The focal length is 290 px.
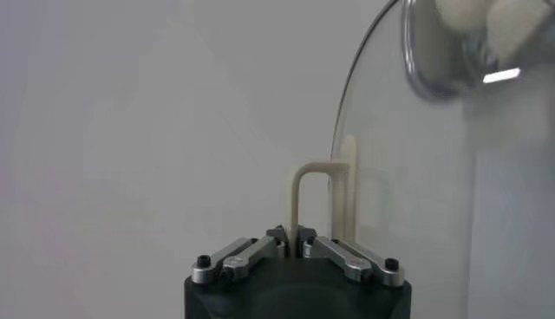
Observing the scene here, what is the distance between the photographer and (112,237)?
58.6cm

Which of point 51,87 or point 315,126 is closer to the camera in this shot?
point 315,126

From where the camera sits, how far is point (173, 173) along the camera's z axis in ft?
1.845

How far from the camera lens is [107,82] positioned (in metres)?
0.573

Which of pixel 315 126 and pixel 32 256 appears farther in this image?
pixel 32 256

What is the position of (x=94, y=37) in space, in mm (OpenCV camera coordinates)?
(-367, -254, 569)

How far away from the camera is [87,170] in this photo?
1.921 feet

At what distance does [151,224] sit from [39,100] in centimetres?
34.5

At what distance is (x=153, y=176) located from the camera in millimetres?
570

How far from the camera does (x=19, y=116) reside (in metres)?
0.587

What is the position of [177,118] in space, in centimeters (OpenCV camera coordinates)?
(-19.6, -9.0, 55.9)

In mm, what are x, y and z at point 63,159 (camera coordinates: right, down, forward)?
(-444, -11, 588)

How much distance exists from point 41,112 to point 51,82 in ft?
0.213

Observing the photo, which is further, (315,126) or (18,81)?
(18,81)

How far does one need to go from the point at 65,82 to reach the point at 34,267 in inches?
15.27

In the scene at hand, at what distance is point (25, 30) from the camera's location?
1.874 ft

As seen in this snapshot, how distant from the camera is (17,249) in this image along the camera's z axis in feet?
1.937

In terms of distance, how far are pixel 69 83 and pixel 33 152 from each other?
16.5cm

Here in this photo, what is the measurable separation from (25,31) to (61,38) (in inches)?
2.90

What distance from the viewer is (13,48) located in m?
0.574

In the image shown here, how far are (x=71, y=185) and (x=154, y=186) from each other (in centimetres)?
18.4
